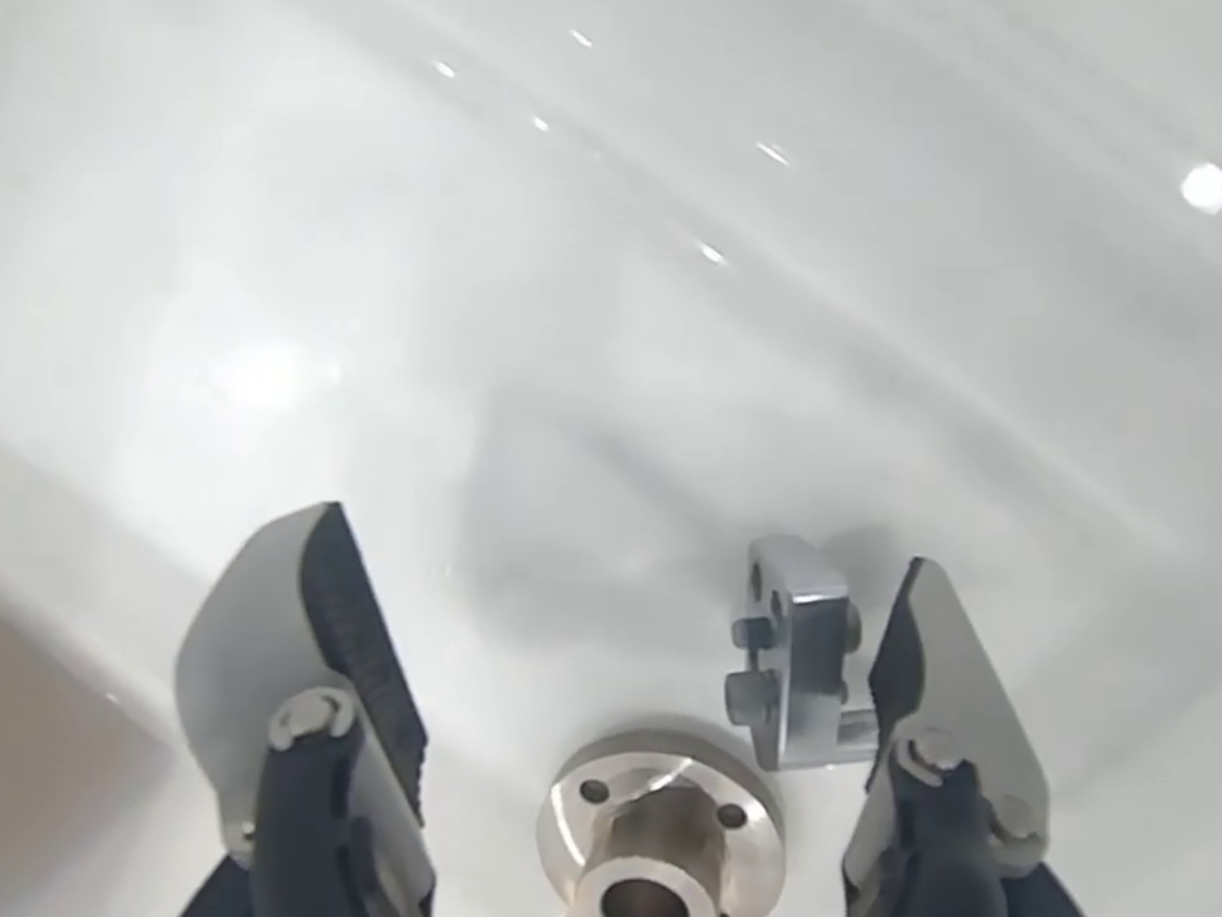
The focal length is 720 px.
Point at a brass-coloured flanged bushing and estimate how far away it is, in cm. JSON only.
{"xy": [661, 849], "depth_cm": 14.4}
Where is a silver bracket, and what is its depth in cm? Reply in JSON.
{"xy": [788, 667], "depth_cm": 11.7}
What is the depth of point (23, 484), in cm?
16.5
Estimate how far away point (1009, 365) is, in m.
0.116
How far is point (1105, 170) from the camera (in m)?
0.103
